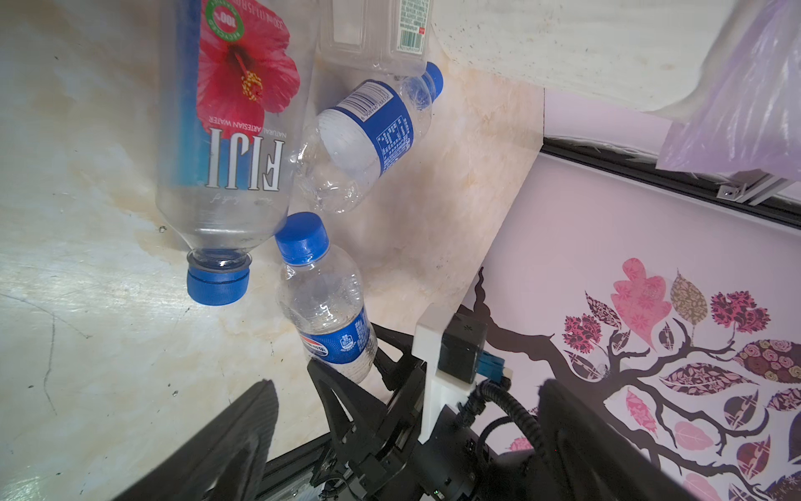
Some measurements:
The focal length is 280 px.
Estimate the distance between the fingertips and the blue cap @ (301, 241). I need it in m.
0.114 metres.

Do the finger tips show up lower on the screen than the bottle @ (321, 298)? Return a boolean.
True.

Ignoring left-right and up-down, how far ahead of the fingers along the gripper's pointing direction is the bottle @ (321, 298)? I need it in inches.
3.9 inches.

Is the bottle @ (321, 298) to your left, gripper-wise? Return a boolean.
True

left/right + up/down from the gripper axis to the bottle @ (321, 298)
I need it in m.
0.057 metres left, 0.035 metres down.

